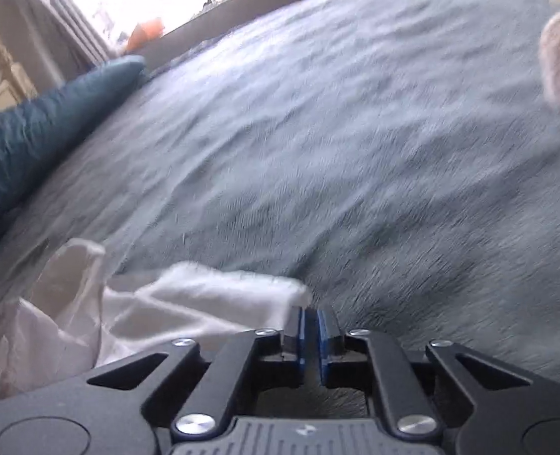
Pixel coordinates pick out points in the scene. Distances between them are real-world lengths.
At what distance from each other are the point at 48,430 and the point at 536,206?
0.792 feet

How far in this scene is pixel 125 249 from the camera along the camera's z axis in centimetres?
39.6

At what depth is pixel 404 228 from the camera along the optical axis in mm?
226

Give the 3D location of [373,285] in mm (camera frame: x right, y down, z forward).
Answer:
(53, 33, 207)

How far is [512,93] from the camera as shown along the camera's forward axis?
0.916ft

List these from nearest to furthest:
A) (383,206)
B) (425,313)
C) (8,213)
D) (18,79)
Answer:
(425,313), (383,206), (8,213), (18,79)

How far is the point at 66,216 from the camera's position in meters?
0.63

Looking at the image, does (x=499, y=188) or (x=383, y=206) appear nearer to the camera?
(x=499, y=188)

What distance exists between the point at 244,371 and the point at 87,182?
766mm

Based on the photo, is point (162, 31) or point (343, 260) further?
point (162, 31)

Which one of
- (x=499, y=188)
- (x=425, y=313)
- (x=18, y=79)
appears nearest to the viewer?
(x=425, y=313)

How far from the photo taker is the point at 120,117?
1.05 meters

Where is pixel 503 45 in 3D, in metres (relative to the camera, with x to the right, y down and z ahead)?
(0.264, -0.220, 0.354)

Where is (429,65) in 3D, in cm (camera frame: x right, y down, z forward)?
(17.5, -19.5, 39.5)

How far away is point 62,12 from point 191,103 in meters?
1.79

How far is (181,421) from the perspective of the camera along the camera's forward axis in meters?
0.06

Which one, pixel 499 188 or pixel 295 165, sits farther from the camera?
pixel 295 165

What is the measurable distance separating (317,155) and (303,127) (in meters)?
0.08

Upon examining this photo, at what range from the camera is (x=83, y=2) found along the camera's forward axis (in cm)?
187.5

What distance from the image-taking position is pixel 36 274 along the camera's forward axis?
51.2cm

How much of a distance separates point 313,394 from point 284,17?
116.4 cm

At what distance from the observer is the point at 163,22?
2.10 metres

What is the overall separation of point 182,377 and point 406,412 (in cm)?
4.8
